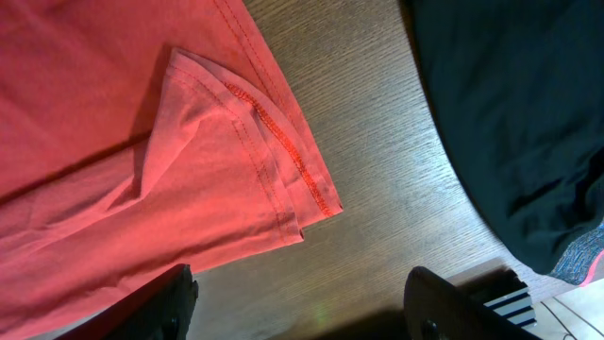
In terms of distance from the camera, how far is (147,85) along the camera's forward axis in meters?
0.197

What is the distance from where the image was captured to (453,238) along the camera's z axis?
0.267 m

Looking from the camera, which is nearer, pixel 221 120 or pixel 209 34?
pixel 209 34

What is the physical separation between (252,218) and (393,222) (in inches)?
4.58

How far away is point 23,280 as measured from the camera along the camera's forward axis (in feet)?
0.843

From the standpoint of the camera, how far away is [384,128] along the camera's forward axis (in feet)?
0.722

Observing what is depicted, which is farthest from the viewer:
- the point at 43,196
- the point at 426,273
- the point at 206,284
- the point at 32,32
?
the point at 206,284

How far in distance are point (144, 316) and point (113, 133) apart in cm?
18.0

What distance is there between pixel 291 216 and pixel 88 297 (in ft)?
0.648

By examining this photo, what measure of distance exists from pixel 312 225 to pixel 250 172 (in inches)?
2.71

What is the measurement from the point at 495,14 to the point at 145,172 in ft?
0.821

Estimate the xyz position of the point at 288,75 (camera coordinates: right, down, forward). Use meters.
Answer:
(-0.007, -0.061, 0.200)

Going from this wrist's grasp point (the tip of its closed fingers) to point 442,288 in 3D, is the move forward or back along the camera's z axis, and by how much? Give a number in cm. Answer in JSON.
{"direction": "back", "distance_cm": 1.9}

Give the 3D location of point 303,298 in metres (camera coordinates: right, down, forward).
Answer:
(0.004, 0.122, 0.287)

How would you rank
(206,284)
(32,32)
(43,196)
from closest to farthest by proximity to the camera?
(32,32), (43,196), (206,284)

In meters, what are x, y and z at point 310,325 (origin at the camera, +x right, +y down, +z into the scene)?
(0.012, 0.155, 0.303)

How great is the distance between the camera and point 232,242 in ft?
0.830

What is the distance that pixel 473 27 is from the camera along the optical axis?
184mm

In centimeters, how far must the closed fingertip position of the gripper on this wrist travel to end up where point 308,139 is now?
13.7

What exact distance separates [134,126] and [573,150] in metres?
0.311

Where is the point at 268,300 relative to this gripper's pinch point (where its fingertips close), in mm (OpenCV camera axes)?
(-29, 88, 190)

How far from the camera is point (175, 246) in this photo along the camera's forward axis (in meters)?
0.252

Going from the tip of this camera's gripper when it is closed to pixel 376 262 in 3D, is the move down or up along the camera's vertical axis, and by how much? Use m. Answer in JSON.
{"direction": "down", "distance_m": 0.048}

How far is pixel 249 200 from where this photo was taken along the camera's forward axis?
23.7cm

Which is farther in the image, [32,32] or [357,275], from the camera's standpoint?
[357,275]

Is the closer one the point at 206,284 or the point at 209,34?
the point at 209,34

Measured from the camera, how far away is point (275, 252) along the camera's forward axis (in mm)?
262
